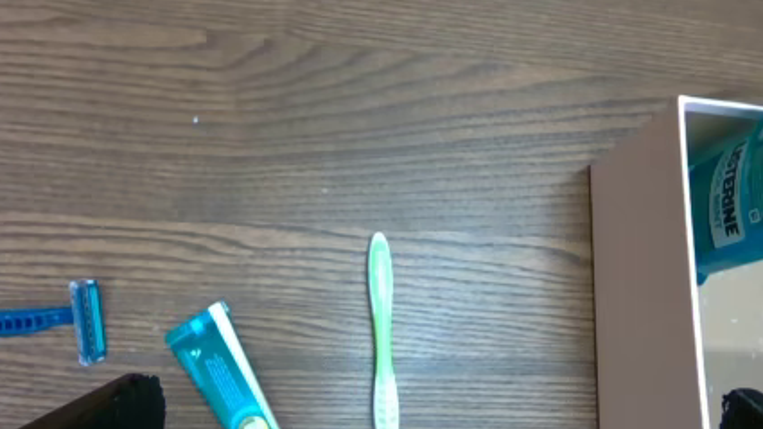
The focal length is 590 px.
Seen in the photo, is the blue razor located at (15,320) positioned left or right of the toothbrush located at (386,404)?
Left
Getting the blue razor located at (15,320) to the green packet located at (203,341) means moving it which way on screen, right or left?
Right
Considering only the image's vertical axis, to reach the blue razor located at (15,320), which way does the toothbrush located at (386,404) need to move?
Up
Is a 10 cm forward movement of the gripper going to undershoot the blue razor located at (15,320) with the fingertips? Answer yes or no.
Yes
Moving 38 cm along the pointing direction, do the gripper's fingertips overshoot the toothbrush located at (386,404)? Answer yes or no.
Yes
